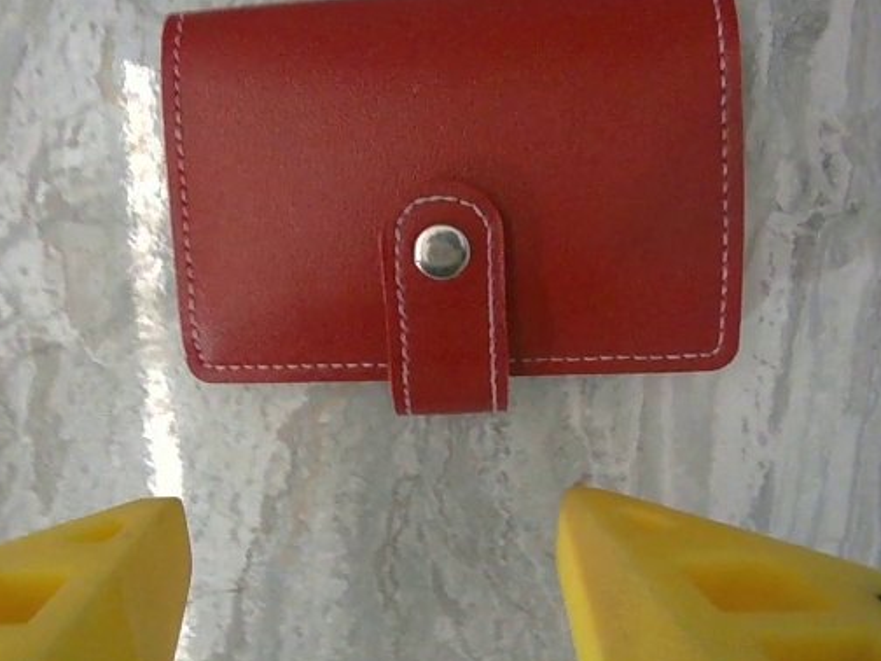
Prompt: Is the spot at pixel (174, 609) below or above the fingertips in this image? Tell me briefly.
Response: In the image, the spot at pixel (174, 609) is below the fingertips.

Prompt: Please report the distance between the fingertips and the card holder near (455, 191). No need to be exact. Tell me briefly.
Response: The card holder near (455, 191) sits 2 in from the gripper's fingertips.

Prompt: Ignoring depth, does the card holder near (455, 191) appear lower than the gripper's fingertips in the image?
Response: No.

